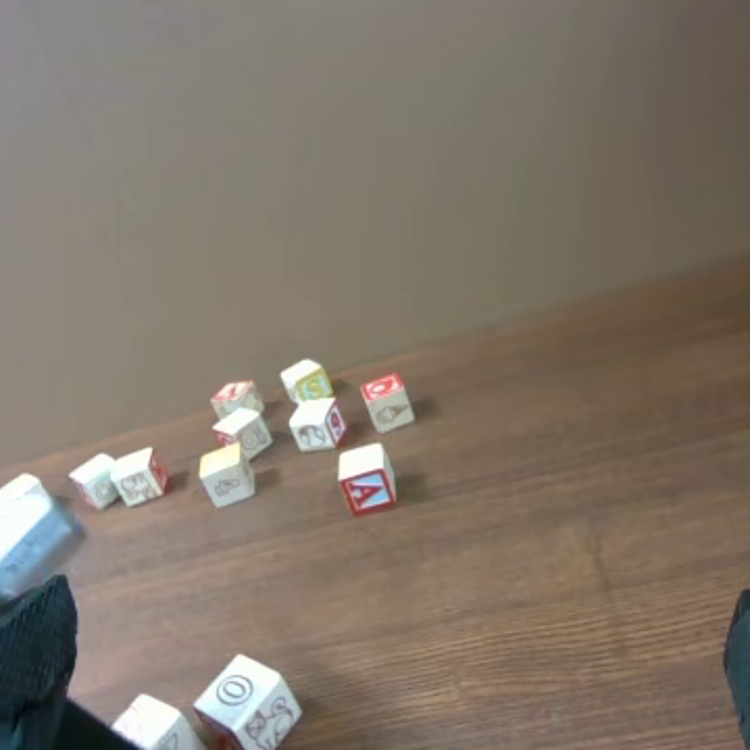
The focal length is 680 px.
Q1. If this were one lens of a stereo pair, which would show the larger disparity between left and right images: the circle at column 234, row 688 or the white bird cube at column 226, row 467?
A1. The circle

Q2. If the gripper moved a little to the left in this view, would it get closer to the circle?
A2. Yes

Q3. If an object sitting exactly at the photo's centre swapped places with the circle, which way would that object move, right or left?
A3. Left

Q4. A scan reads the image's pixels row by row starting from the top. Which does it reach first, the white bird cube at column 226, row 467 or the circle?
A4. The white bird cube

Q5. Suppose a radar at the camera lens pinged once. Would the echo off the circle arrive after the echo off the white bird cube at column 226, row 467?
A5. No

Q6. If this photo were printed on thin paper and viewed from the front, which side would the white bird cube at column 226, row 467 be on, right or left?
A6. Left

